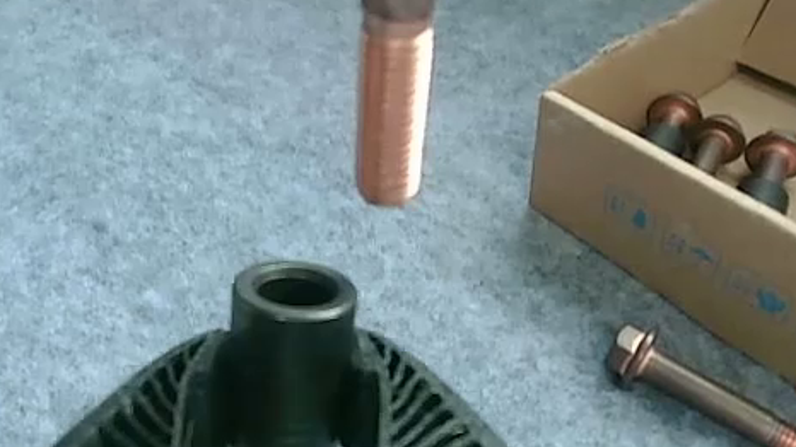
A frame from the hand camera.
**Question:** The cardboard box — depth? No need to be exact. Answer in a sentence.
**Answer:** The z-distance from the camera to the cardboard box is 0.33 meters.

**Question:** Edge to edge, how wide is the copper bolt at 716,137? No need to be exact. Tell me briefly.
**Answer:** The copper bolt at 716,137 has a width of 0.02 meters.

**Question:** Compute the depth of the copper bolt at 716,137 in camera coordinates. No need to be exact. Answer in a sentence.
**Answer:** The camera depth at the copper bolt at 716,137 is 0.29 meters.

